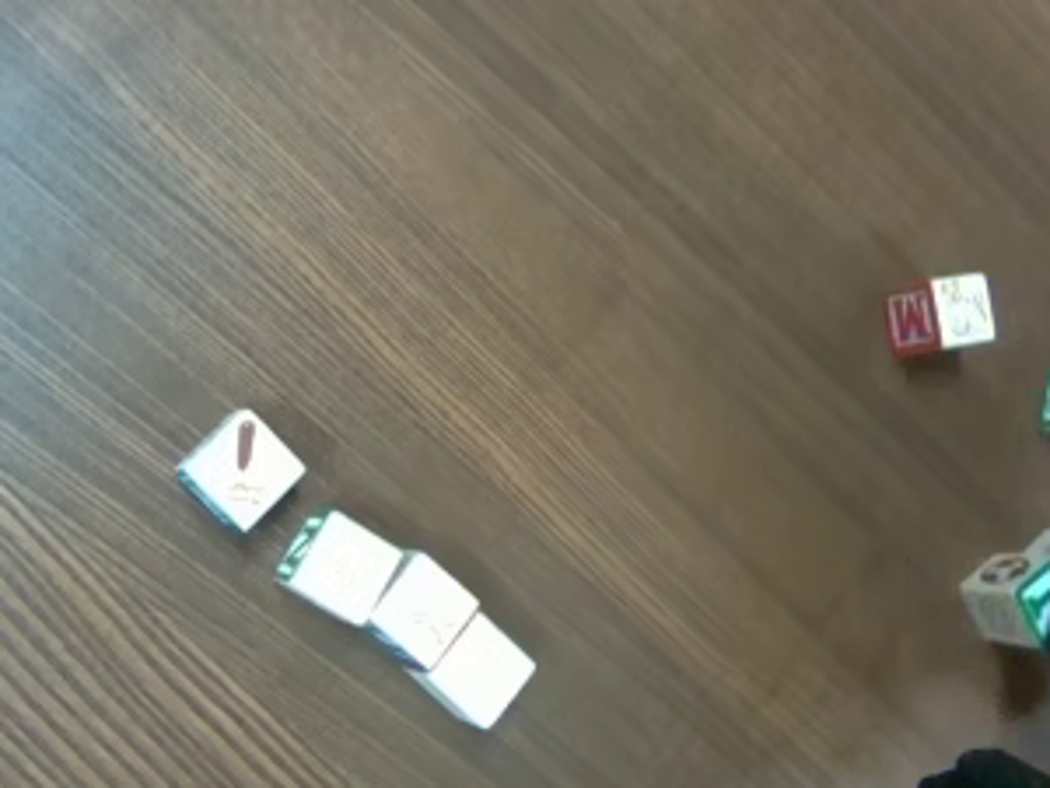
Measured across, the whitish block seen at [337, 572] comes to four centimetres.
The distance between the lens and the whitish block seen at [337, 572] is thirty-nine centimetres.
